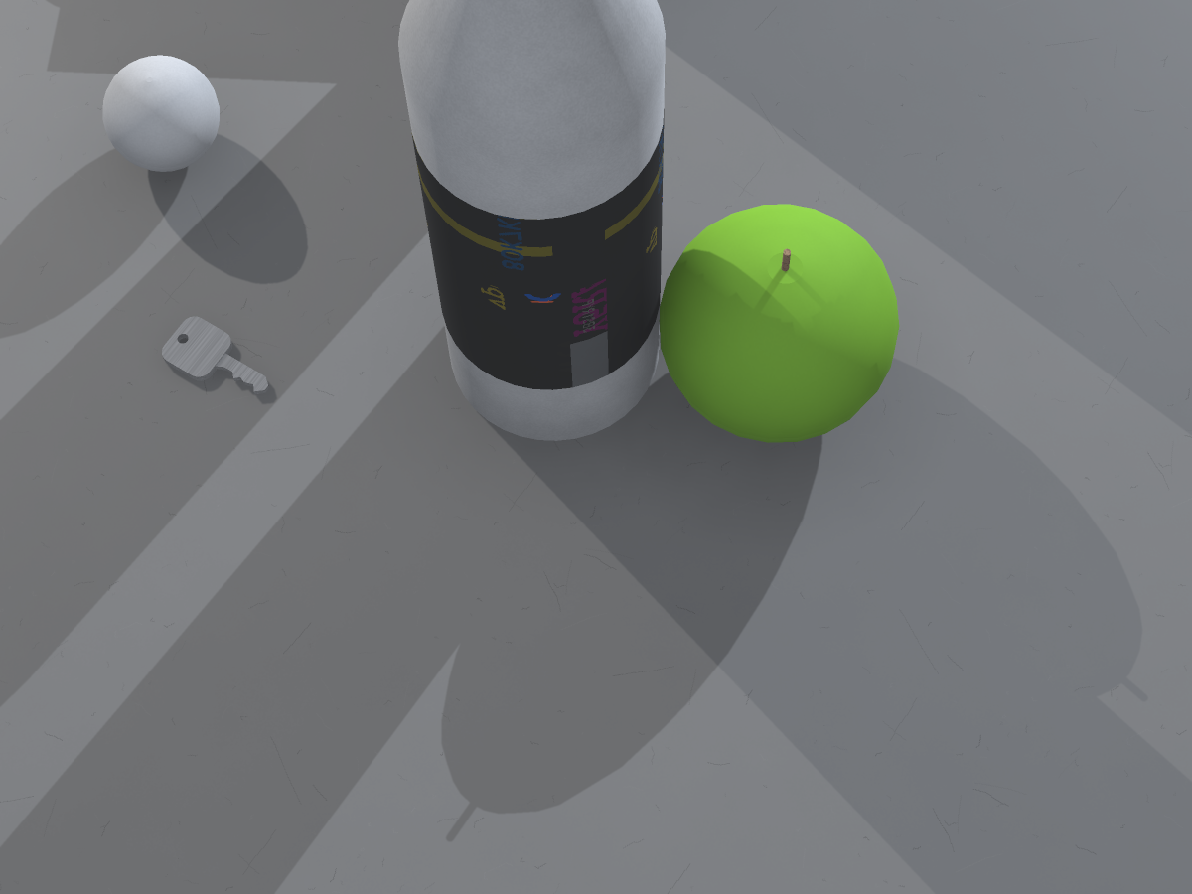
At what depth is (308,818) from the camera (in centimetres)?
70.2

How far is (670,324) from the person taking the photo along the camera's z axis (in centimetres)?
71.9

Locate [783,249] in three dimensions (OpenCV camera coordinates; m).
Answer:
(0.062, -0.065, 0.705)

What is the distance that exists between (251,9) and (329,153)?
0.076 metres

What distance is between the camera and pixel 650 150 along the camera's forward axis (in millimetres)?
628

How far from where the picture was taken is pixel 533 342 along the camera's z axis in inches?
27.29

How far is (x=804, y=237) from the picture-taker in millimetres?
708

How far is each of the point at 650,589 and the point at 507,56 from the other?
0.747ft

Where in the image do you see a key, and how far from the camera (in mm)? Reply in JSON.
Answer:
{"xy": [208, 355], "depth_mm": 773}

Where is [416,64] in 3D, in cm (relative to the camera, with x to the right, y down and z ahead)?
(-5.0, -10.7, 59.5)

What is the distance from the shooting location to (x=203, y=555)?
0.743m

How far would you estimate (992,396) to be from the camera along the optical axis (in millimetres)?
764

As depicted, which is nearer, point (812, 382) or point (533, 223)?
point (533, 223)

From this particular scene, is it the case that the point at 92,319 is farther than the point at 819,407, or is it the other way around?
the point at 92,319

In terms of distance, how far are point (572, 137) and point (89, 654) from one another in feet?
0.873

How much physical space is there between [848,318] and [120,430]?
263mm

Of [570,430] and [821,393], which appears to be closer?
[821,393]

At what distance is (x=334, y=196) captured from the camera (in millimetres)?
805
